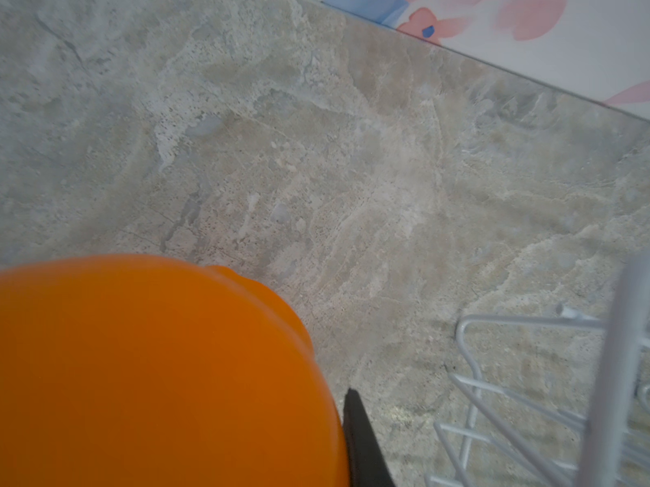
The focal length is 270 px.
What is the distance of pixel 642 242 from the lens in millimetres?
207

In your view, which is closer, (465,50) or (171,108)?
(171,108)

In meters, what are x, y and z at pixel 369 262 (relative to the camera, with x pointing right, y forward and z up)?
(0.027, 0.165, -0.011)

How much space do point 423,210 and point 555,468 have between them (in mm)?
185

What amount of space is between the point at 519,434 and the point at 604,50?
246mm

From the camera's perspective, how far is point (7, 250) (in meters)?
0.131

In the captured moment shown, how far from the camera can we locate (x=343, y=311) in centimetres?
16.0

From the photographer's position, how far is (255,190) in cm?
15.5

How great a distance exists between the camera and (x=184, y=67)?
6.00 inches

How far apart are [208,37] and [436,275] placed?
188 mm

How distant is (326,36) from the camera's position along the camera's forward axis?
17.0 cm

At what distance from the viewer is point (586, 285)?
0.637 feet

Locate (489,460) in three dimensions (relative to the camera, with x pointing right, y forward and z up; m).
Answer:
(0.105, 0.171, -0.129)

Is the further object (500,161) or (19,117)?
(500,161)

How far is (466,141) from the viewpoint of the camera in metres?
0.184

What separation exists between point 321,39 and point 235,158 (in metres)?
0.087

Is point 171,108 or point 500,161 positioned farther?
point 500,161

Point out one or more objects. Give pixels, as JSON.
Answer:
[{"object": "orange bowl", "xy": [120, 370]}]
